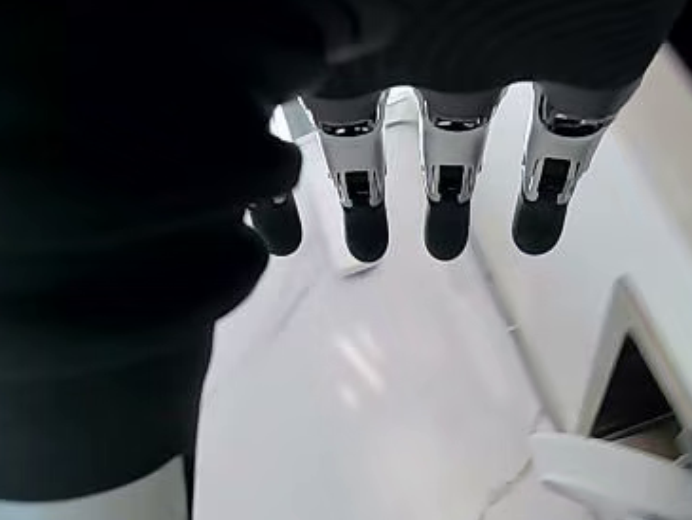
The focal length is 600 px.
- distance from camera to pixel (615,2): 3.1 inches.
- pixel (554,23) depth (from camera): 3.2 inches.
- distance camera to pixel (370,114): 5.5 inches.
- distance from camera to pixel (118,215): 2.2 inches.
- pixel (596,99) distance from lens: 4.6 inches.
